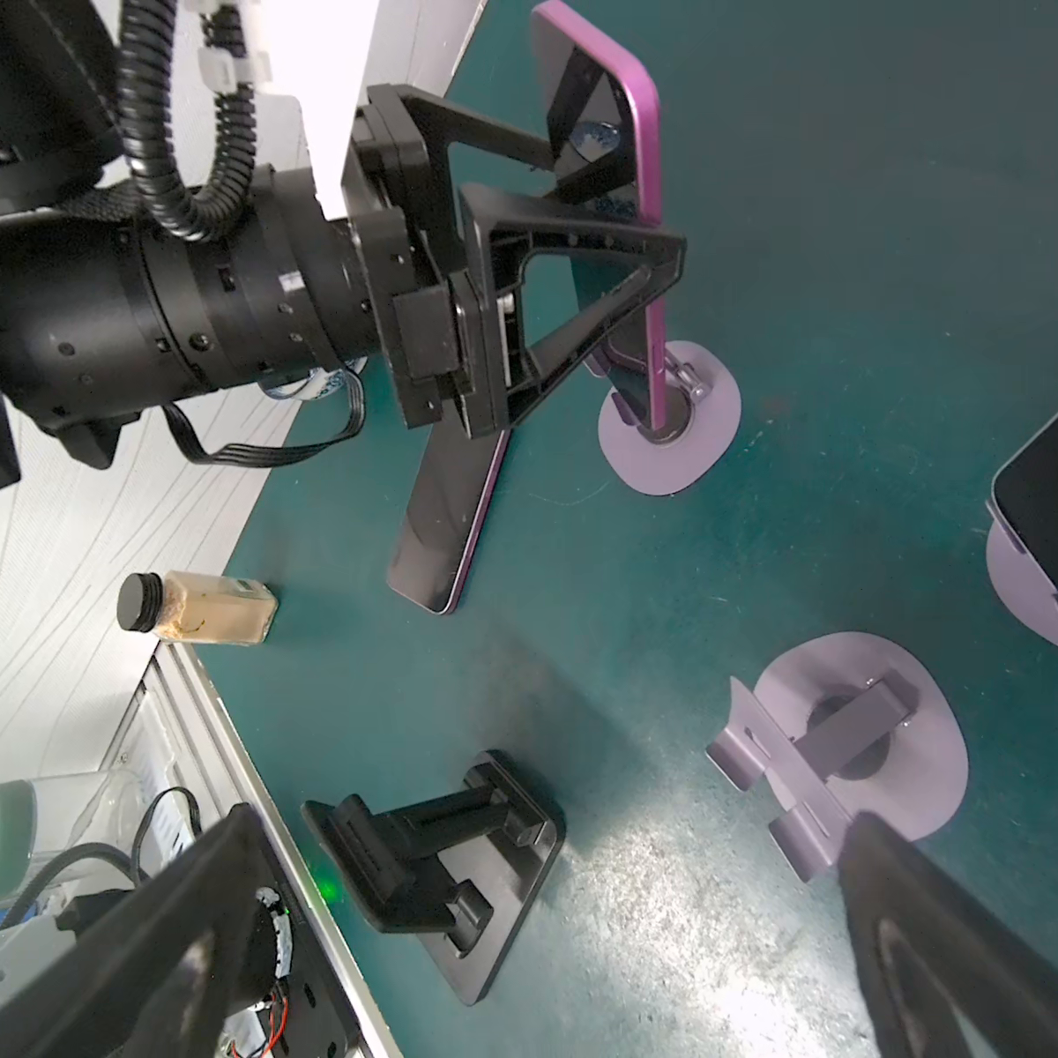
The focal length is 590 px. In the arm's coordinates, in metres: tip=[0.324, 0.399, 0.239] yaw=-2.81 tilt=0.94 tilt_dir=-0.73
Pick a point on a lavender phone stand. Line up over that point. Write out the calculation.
Lavender phone stand: at (845, 725)
Going straight down, the gripper lands at: (815, 771)
Gap right in the image ≈ 0.020 m
Gap up in the image ≈ 0.018 m
Image right, in the arm's axes = (cos(yaw), sin(yaw)) = (cos(-2.81), sin(-2.81)) = (-0.946, -0.326)
Image up, in the arm's axes = (-sin(yaw), cos(yaw)) = (0.326, -0.946)
Move = gap right * image right + gap up * image up = 0.020 * (-0.946, -0.326) + 0.018 * (0.326, -0.946) = (-0.013, -0.024) m
Target = tip + move = (0.324, 0.399) + (-0.013, -0.024) = (0.311, 0.375) m
Length of the move = sqrt((-0.013)^2 + (-0.024)^2) = 0.027 m
Lined up already (within 0.02 m)? 0.027 >= 0.02, so no
